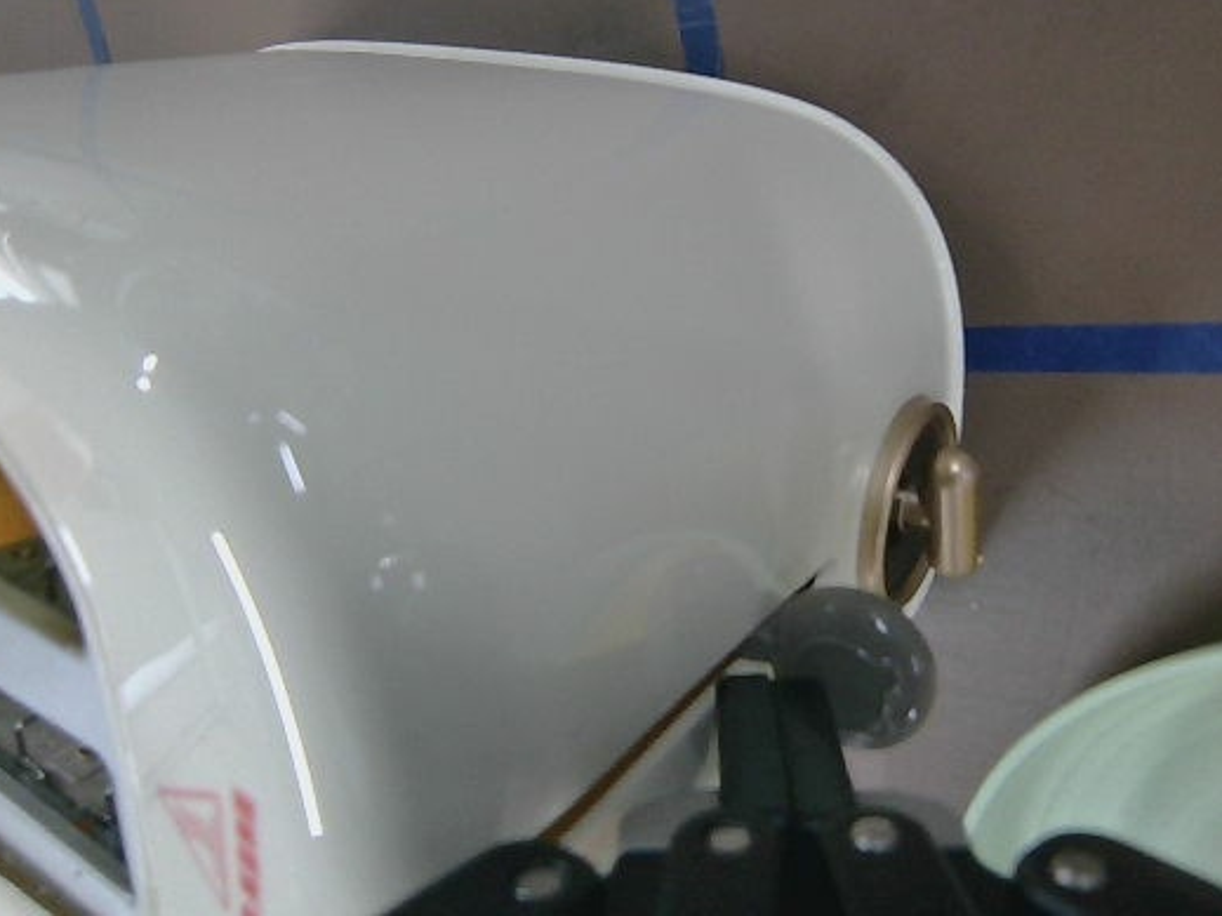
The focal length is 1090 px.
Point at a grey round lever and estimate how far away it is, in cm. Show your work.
Pixel: (853, 662)
Edge pixels: (778, 608), (929, 713)
Size in the image = √((929 - 778)² + (713 - 608)²) = 184 px
Physical size ≈ 2.6 cm
Distance from the camera = focal length × physical size / size in the image = 1090 × 2.6 / 184 = 15.4 cm
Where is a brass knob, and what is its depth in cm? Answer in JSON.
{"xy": [933, 507], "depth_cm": 19.1}
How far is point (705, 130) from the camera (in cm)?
18.6
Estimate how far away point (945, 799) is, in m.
0.271
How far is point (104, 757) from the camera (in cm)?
13.0
